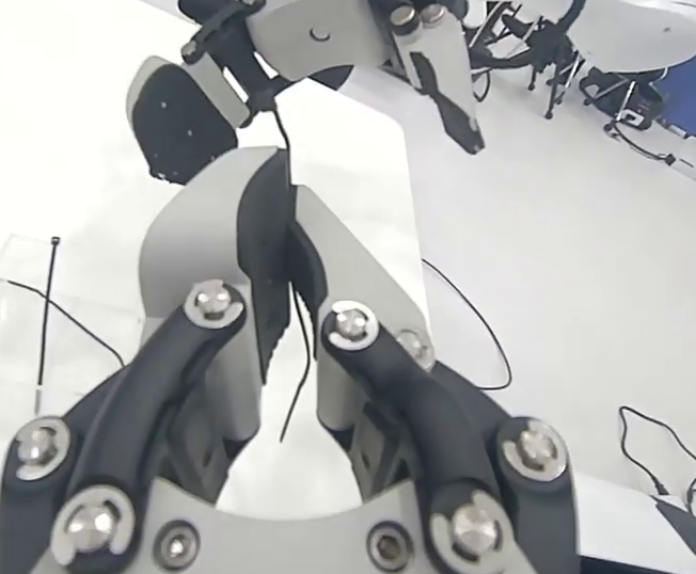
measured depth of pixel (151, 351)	8 centimeters
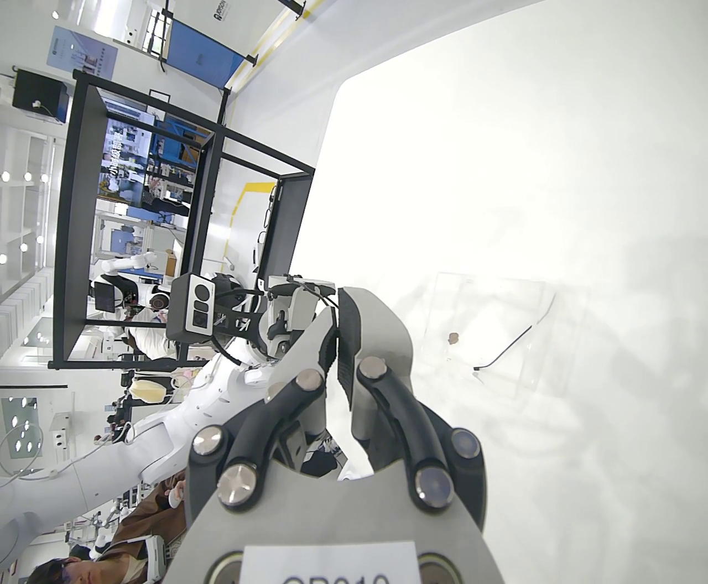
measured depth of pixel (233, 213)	325 centimeters
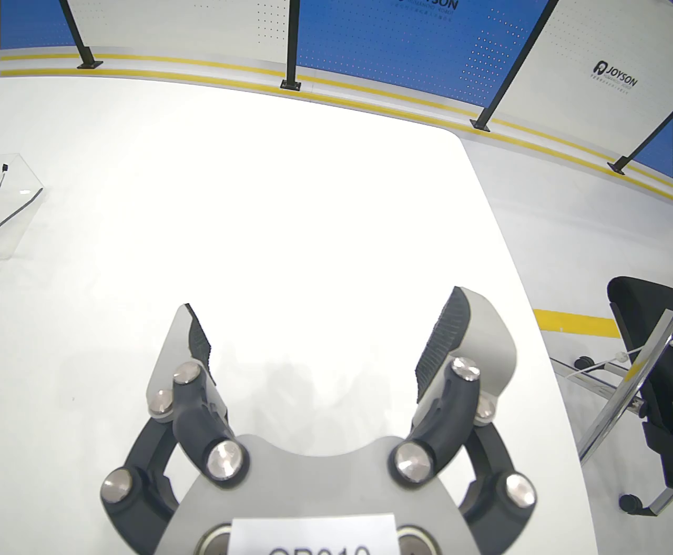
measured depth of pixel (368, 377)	19 centimeters
